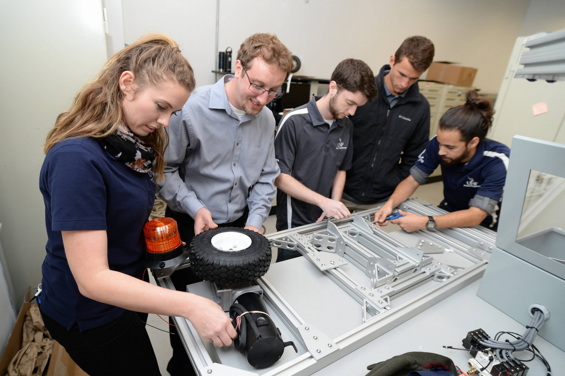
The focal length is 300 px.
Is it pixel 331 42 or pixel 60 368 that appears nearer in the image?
pixel 60 368

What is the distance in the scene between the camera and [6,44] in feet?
5.16

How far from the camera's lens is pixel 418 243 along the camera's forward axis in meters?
1.40

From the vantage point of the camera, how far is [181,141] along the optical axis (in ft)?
3.90

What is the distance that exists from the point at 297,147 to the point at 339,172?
0.40 meters

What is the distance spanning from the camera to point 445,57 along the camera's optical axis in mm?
5160

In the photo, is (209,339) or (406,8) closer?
(209,339)

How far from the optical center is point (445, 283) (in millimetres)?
1100

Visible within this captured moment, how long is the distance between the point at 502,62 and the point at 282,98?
223 inches

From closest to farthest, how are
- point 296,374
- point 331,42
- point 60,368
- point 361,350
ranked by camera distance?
point 296,374
point 361,350
point 60,368
point 331,42

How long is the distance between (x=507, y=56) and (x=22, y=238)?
817 cm

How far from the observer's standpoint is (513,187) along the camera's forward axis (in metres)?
0.97

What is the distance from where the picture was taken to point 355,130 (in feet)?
6.51

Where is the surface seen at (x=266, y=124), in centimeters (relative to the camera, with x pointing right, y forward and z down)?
(-8, 138, -30)

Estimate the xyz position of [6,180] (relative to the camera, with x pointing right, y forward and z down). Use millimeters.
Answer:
(-1640, 1763, -47)

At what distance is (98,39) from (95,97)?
4.62 ft

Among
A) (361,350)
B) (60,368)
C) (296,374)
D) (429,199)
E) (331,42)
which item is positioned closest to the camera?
(296,374)

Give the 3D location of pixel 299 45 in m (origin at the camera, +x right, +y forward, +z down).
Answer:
(0.20, 3.54, -1.70)

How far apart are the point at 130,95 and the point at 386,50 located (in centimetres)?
446

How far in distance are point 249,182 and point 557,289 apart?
116 centimetres

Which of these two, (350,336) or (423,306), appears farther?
(423,306)

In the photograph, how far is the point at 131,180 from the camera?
31.4 inches

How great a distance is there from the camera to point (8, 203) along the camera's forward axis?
1.81 meters
